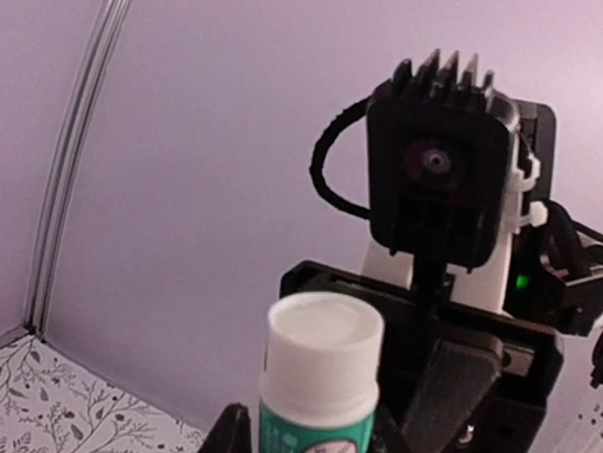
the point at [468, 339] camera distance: 13.4 cm
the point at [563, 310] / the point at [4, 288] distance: 74.2 cm
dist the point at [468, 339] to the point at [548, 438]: 70.0 cm
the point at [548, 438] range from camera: 65.2 cm
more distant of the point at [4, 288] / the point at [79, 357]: The point at [79, 357]
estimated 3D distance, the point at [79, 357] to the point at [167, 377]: 17.3 cm
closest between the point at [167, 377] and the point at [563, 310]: The point at [563, 310]
